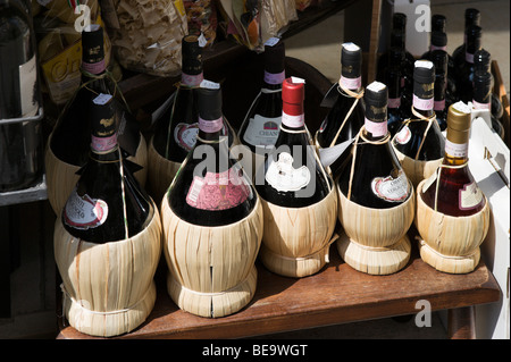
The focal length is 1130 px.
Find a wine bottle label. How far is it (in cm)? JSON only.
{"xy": [218, 191], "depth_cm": 160.7}
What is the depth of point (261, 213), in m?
1.653
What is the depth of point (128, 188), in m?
1.615
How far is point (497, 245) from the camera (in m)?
1.783
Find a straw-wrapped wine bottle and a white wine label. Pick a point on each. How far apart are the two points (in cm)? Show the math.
Straw-wrapped wine bottle: pixel (108, 237), depth ≈ 157.7 cm
White wine label: pixel (28, 87), depth ≈ 147.5 cm
Offset across the image ≈ 22.0 cm
Depth offset = 157.7 − 147.5 = 10.2 cm
Total distance = √(offset across the image² + depth offset²) = √(22.0² + 10.2²) = 24.2 cm
